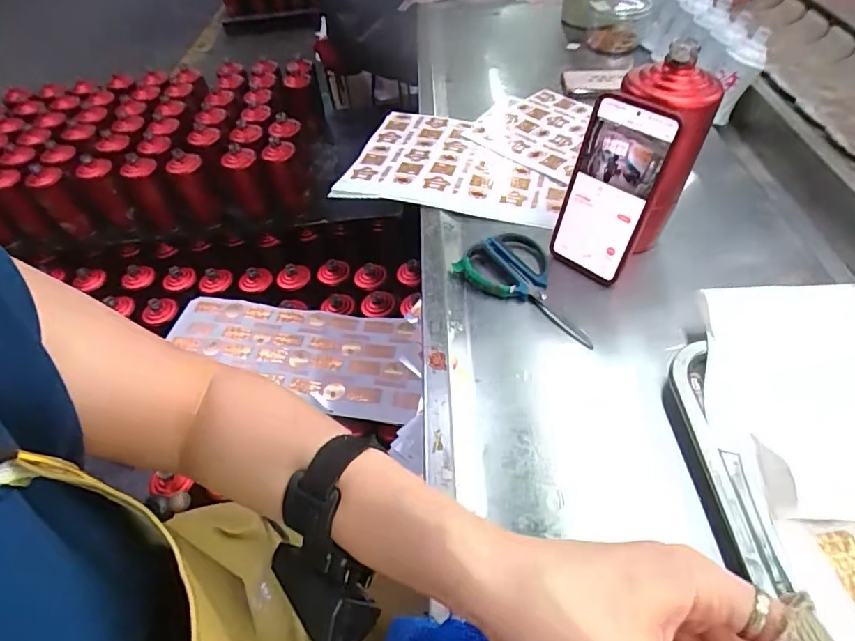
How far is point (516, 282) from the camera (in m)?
0.502
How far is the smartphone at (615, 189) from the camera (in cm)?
47.9
